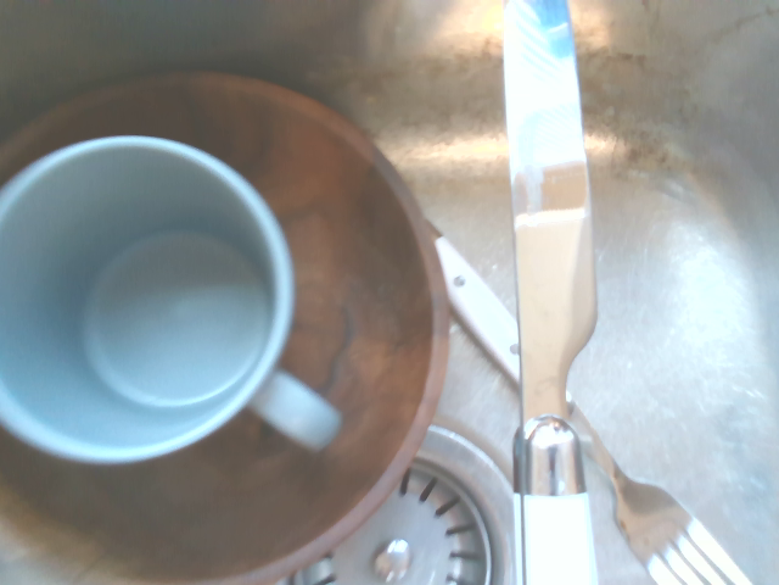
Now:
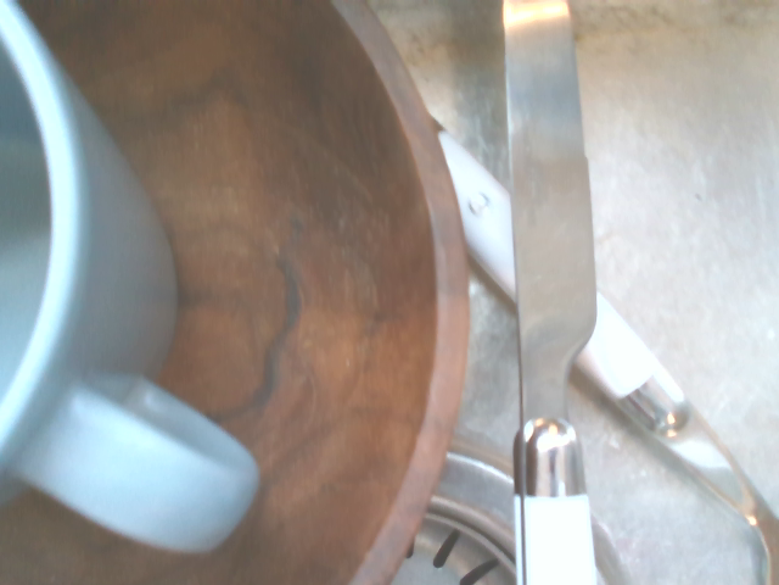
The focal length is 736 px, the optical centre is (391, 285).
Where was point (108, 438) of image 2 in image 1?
[291, 389]
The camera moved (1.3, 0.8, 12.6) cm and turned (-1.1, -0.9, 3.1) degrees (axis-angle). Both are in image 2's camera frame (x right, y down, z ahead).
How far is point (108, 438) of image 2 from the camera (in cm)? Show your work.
Match in image 1: (291, 389)
Lens distortion: small
With the camera's turn undone = (291, 389) rotated by (1.1, 0.9, -3.1) degrees = (308, 379)
Disparity in x = 308 - 108 = 200 px
Pixels from centre = 308 - 391 = -83 px
Depth = (focal length × move right - pixels from centre × move ahead) / disparity = (736 × 1.3 - (-83) × 12.6) / 200 = (956.8 - (-1045.8)) / 200 = 2002.6 / 200 = 10.0 cm
